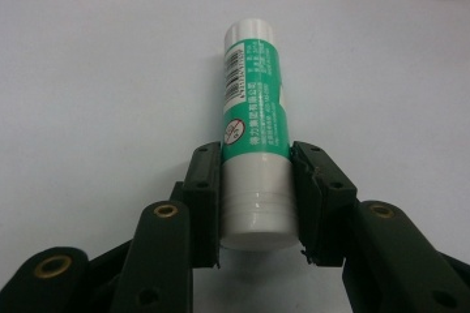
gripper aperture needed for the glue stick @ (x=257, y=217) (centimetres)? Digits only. 1.9
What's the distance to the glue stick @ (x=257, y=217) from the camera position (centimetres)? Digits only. 7.4
